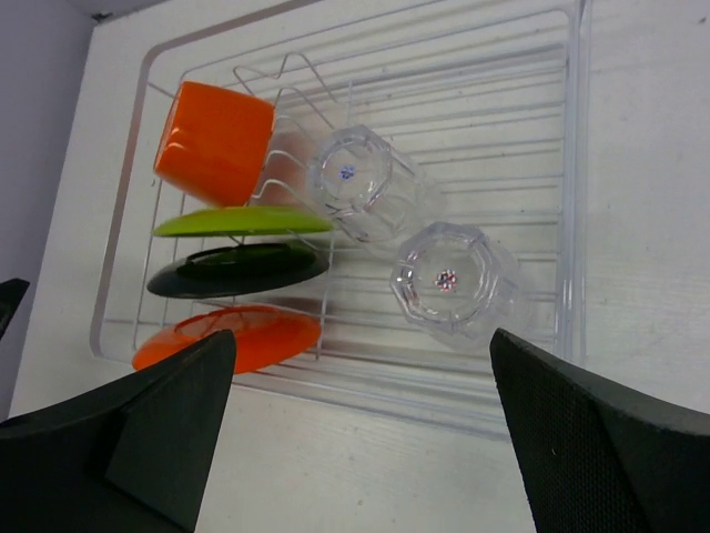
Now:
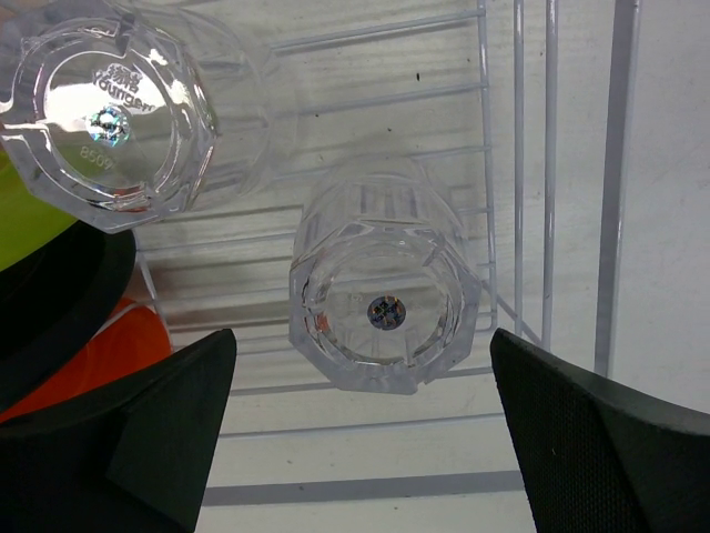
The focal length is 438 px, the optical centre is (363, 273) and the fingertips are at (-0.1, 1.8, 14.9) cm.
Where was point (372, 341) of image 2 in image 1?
[436, 298]
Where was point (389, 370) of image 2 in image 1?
[444, 317]
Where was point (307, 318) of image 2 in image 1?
[402, 271]
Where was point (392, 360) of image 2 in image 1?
[445, 311]
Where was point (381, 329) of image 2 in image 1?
[442, 289]
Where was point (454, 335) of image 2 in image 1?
[484, 307]
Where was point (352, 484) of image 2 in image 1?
out of view
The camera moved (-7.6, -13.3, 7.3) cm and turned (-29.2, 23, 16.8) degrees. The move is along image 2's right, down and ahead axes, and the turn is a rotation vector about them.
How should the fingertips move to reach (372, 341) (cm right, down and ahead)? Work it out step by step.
In image 1: (436, 298)
Lens distortion: small
Without the rotation = (436, 298) rotated by (29.2, -23, -16.8) degrees = (222, 61)
Shift in y = 61 - 341 = -280 px
Pixels from centre = 61 - 273 = -212 px
Depth = (focal length * move down - pixels from centre * move ahead) / shift = (438 * (-13.3) - (-212) * 7.3) / (-280) = (-5825.4 - (-1547.6)) / (-280) = -4277.8 / (-280) = 15.3 cm
Right of the camera = (x - centre x) * depth / focal length = (372 - 363) * 15.3 / 438 = 0.3 cm
Down from the camera = (y - centre y) * depth / focal length = (341 - 273) * 15.3 / 438 = 2.4 cm
Offset = (right, down, depth) - fingertips = (0.3, 2.4, 15.3) - (-0.1, 1.8, 14.9) = (0.4, 0.6, 0.4) cm
Between the fingers? yes
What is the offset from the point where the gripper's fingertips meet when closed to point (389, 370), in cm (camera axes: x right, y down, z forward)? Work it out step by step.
In image 1: (444, 317)
Lens distortion: small
Without the rotation = (444, 317) rotated by (29.2, -23, -16.8) degrees = (237, 82)
Shift in y = 82 - 370 = -288 px
Pixels from centre = 82 - 273 = -191 px
Depth = (focal length * move down - pixels from centre * move ahead) / shift = (438 * (-13.3) - (-191) * 7.3) / (-288) = (-5825.4 - (-1394.3)) / (-288) = -4431.1 / (-288) = 15.4 cm
Right of the camera = (x - centre x) * depth / focal length = (389 - 363) * 15.4 / 438 = 0.9 cm
Down from the camera = (y - centre y) * depth / focal length = (370 - 273) * 15.4 / 438 = 3.4 cm
Offset = (right, down, depth) - fingertips = (0.9, 3.4, 15.4) - (-0.1, 1.8, 14.9) = (1.0, 1.6, 0.5) cm
Between the fingers? maybe
